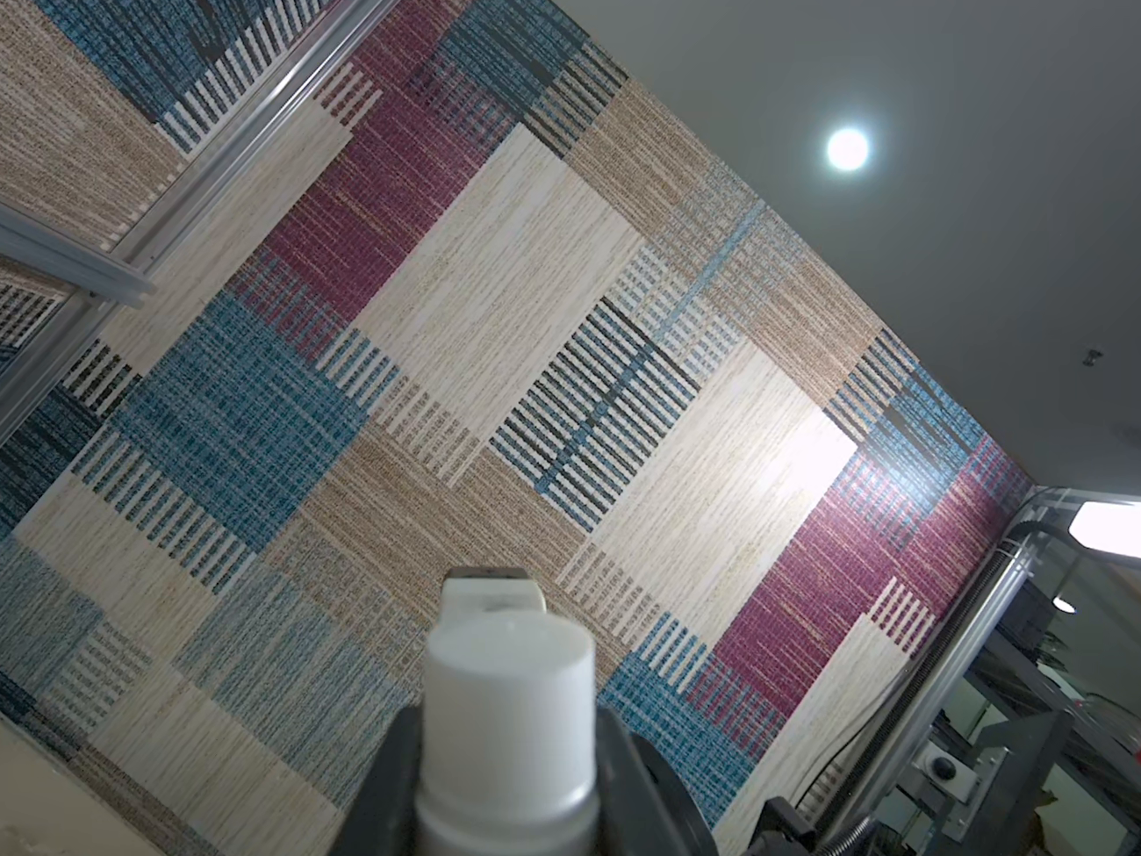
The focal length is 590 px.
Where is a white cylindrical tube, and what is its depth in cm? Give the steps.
Location: (509, 802)
Edge pixels: (420, 777), (594, 777)
Span in the image = 594 - 420 = 174 px
True span ≈ 2.1 cm
Depth = focal length · true span / span in the image = 590 · 2.1 / 174 = 7.1 cm
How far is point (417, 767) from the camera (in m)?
0.083
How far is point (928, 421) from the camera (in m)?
0.748
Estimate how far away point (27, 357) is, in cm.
62.2
